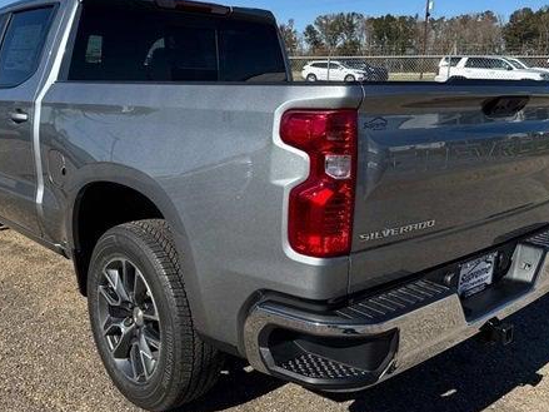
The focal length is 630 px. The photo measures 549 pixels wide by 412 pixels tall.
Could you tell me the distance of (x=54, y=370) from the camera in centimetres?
330

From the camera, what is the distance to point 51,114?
3337 millimetres

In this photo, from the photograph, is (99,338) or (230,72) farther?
(230,72)

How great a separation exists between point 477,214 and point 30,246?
3.97 metres

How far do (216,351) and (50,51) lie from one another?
2.03m

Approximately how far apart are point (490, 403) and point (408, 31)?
7582 cm

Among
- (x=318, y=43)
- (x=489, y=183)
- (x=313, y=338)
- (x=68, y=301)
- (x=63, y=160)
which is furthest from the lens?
(x=318, y=43)

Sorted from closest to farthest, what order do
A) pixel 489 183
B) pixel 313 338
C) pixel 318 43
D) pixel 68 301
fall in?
pixel 313 338 < pixel 489 183 < pixel 68 301 < pixel 318 43

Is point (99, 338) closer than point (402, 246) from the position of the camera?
No

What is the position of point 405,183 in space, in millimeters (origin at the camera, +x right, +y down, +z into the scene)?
(477, -82, 2312)

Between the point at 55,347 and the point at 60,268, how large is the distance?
1.39 meters

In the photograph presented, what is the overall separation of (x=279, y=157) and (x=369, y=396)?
61.3 inches

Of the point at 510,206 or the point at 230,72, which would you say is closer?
the point at 510,206

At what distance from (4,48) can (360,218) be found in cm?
309

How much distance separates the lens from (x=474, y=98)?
2527 millimetres

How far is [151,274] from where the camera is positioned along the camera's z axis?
106 inches

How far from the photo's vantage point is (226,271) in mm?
2377

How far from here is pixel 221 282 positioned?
2408 mm

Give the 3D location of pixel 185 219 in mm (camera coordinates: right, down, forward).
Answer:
(-358, 55, 2510)

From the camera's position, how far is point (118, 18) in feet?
12.1

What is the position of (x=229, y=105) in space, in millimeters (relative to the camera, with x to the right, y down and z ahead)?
(-169, -375, 2343)

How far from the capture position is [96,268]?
3105 millimetres

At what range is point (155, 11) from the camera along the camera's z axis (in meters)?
3.84
